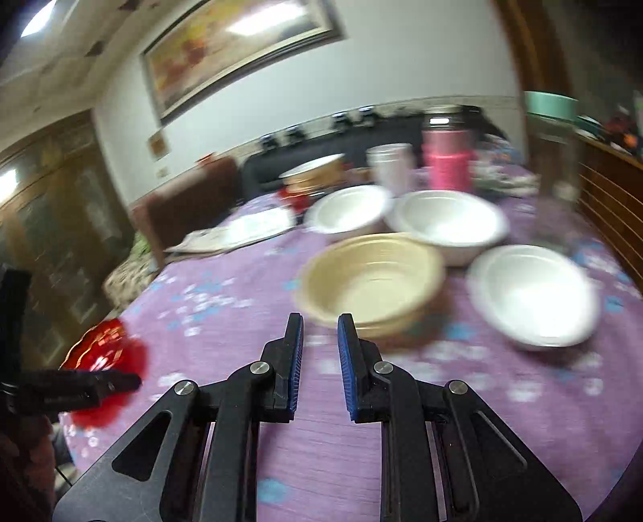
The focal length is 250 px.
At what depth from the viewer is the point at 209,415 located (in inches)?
2.44

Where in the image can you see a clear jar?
[556, 169]

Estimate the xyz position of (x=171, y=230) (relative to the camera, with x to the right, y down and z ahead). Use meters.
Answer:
(-0.905, -0.199, 1.344)

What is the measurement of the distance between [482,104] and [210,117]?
2.173 meters

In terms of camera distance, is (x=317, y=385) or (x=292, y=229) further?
(x=292, y=229)

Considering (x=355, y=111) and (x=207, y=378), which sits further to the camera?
(x=355, y=111)

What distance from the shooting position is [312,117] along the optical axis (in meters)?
1.580

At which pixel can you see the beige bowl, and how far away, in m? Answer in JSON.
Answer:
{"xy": [371, 278], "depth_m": 0.308}

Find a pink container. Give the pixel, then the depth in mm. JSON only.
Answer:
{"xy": [448, 161], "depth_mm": 339}

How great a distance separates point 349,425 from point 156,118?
2.906 metres

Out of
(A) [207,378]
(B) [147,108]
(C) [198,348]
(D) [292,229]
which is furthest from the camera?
(B) [147,108]

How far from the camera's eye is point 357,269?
317 mm

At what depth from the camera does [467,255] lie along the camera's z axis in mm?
254

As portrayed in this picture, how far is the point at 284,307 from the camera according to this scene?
0.313 metres

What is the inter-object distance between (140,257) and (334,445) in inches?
107.49

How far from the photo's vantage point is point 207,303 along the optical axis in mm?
368

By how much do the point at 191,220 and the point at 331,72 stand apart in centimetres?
140.9

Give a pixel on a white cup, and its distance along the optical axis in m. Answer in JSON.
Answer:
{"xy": [392, 165], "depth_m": 0.477}

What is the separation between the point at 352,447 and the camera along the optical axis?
14.6cm

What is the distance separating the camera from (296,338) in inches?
3.89

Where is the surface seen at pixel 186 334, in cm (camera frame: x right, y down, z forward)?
(-19.1, 10.5, 31.4)
